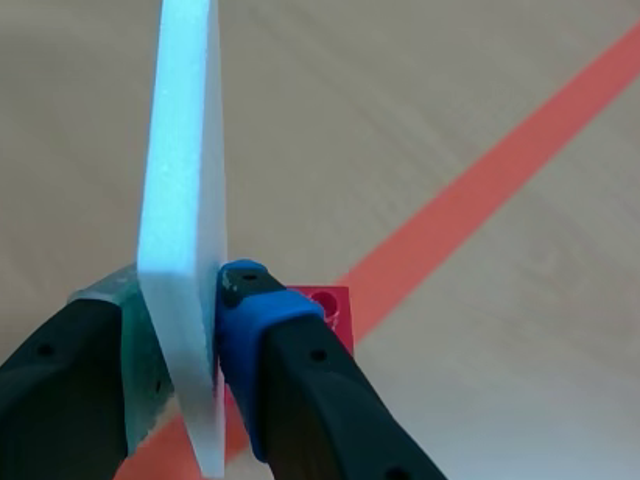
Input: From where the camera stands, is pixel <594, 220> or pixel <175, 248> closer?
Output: pixel <175, 248>
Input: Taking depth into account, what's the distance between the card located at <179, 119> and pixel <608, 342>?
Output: 200 mm
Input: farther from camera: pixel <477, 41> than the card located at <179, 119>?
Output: yep
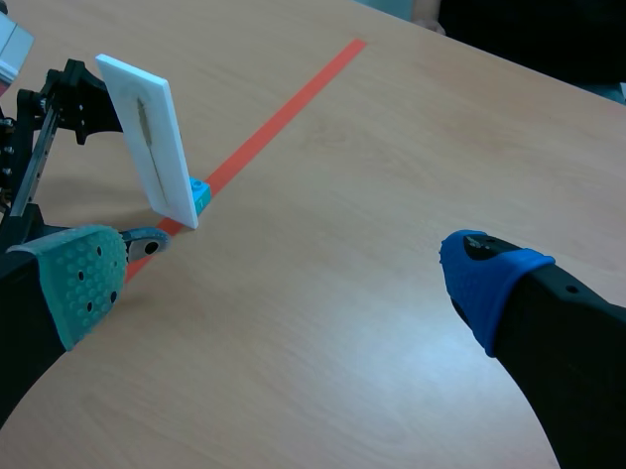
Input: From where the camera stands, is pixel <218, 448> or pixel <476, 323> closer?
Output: pixel <476, 323>
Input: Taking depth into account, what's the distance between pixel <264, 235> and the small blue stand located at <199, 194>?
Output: 68 mm
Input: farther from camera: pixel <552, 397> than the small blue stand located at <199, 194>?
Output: nope
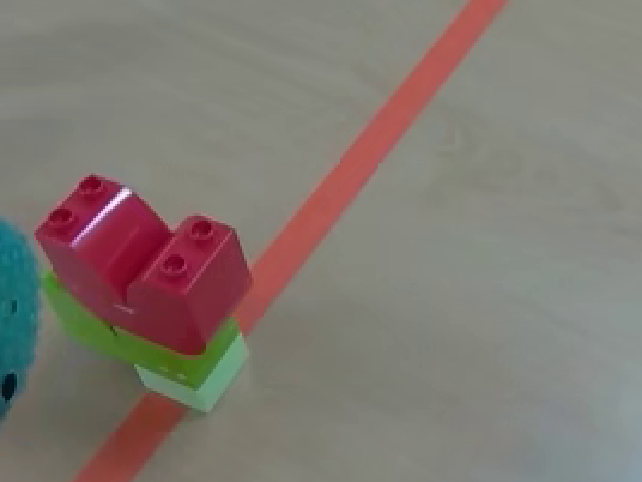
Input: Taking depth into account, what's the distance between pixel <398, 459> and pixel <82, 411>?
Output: 135 mm
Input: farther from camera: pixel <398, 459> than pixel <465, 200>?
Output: nope
